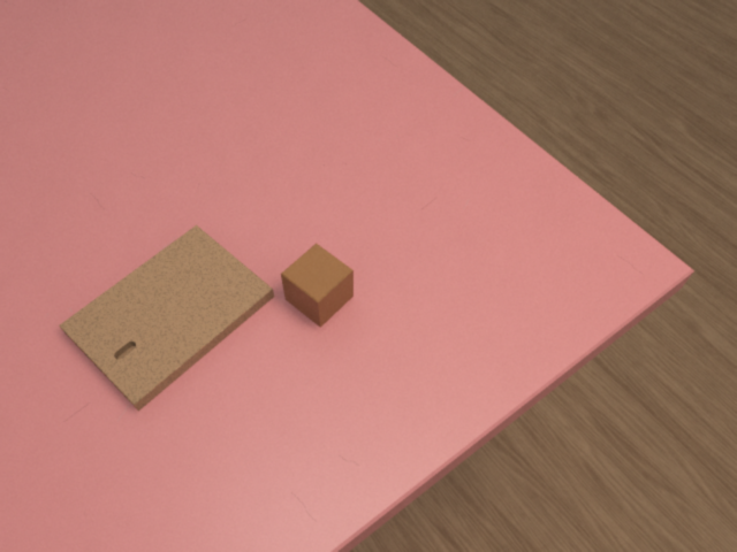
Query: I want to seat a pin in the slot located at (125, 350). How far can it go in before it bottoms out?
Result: 0.7 cm.
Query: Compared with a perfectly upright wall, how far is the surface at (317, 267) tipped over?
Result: 90 degrees.
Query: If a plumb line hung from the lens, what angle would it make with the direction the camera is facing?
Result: 34 degrees.
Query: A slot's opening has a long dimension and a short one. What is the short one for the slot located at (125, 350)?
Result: 0.7 cm.
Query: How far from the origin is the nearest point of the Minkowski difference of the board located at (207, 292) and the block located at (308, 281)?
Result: 0.9 cm.
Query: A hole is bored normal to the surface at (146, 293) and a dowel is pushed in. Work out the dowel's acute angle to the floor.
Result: 90 degrees.
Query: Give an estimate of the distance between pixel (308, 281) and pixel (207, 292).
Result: 7.8 cm.
